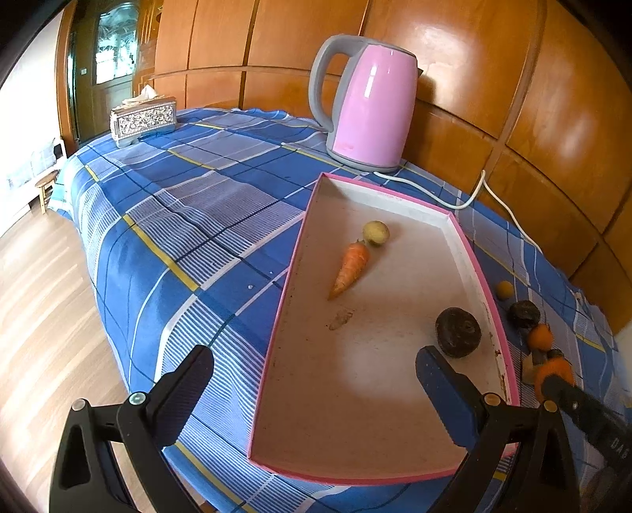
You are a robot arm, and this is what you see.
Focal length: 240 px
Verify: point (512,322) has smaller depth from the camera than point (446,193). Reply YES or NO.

YES

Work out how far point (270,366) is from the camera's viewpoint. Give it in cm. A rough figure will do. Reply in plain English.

14 cm from the camera.

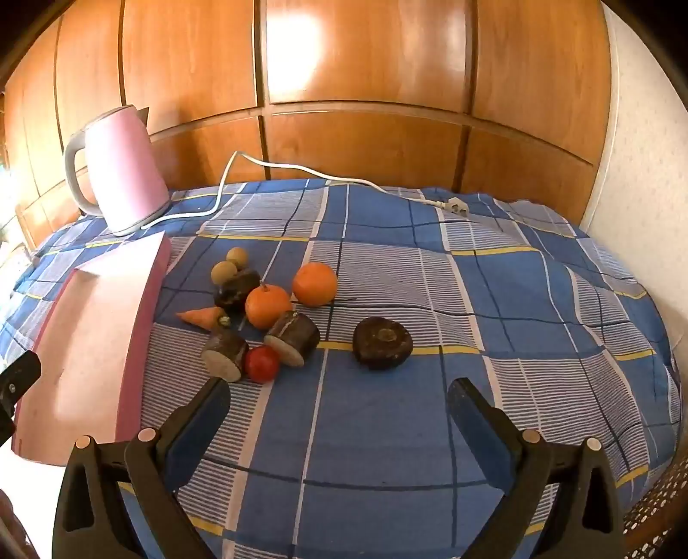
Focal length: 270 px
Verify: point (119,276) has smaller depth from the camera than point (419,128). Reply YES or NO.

YES

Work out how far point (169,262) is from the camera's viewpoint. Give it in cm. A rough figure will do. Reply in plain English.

29 cm from the camera.

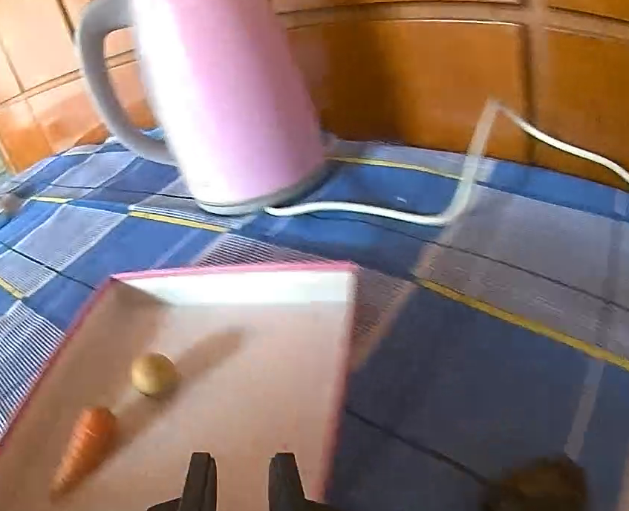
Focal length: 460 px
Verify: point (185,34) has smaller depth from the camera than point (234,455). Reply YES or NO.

NO

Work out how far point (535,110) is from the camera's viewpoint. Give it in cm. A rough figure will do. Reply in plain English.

40 cm from the camera.

